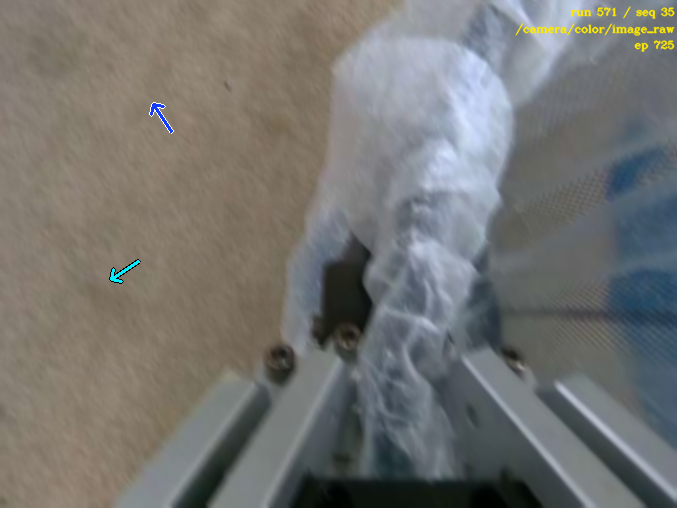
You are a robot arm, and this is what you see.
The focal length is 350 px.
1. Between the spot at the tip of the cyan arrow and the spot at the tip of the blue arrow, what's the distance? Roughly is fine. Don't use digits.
Thirteen centimetres.
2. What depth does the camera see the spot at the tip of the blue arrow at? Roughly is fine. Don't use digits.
Thirty-four centimetres.
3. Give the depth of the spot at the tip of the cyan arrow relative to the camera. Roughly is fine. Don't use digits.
Thirty-three centimetres.
